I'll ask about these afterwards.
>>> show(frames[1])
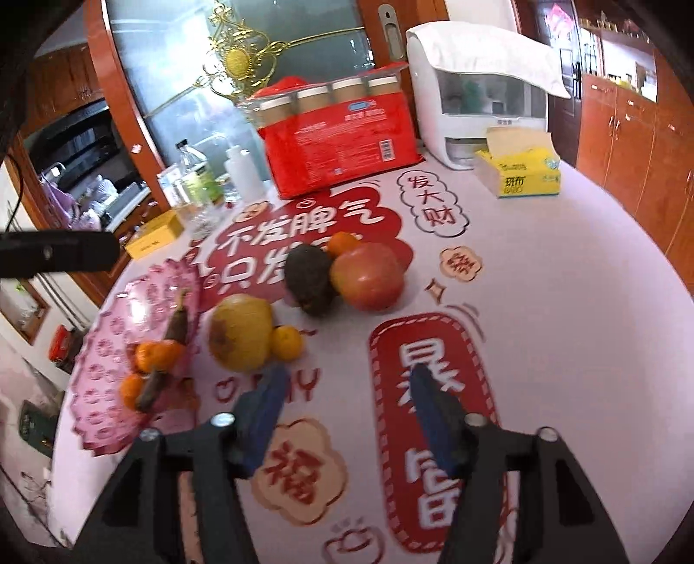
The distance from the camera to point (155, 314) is 0.317 meters.
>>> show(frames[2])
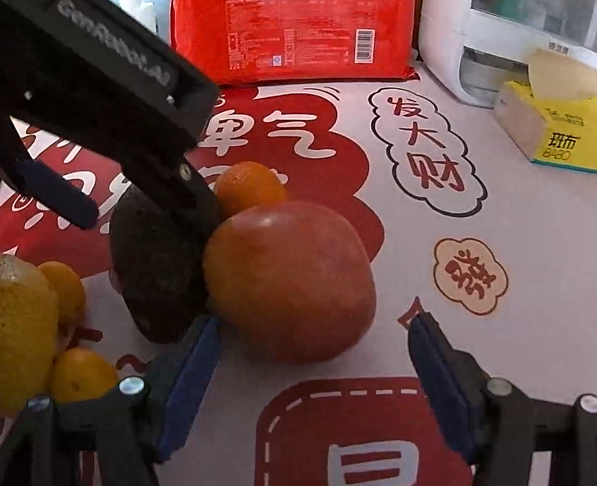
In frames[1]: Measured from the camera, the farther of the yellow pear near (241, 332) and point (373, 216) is point (373, 216).
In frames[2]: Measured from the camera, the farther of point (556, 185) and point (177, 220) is point (556, 185).
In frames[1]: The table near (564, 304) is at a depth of 0.213 meters.
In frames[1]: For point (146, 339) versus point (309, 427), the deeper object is point (146, 339).
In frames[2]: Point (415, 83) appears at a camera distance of 0.381 meters.
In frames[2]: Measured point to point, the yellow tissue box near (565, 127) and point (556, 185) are 0.056 meters apart.
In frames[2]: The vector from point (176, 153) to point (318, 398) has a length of 0.111 meters.
